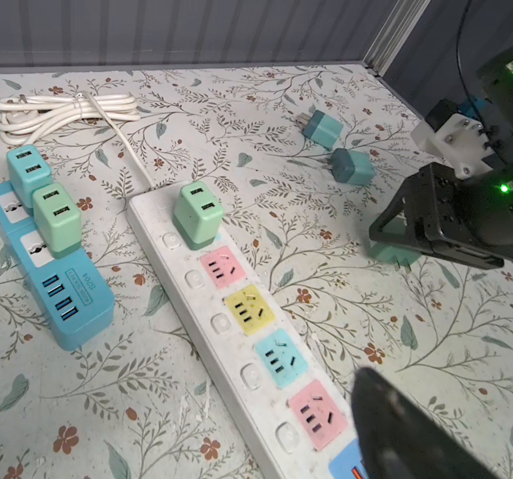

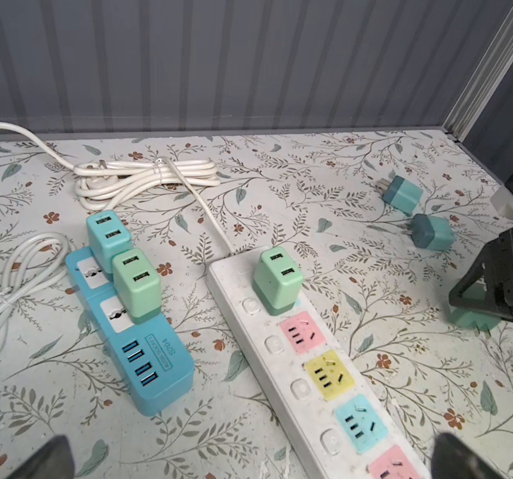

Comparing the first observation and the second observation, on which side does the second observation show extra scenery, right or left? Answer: Left
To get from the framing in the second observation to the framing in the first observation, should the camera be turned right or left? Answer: Right
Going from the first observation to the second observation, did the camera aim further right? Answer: No
